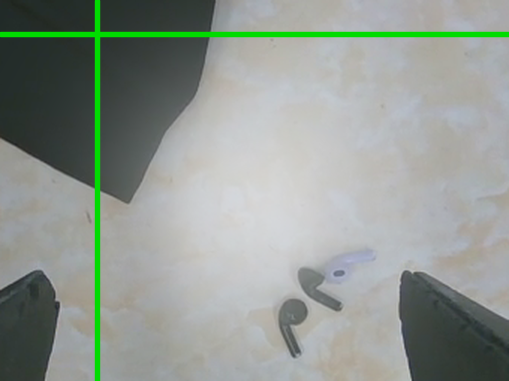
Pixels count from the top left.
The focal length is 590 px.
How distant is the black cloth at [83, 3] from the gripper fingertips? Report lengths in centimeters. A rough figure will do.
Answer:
28 centimeters
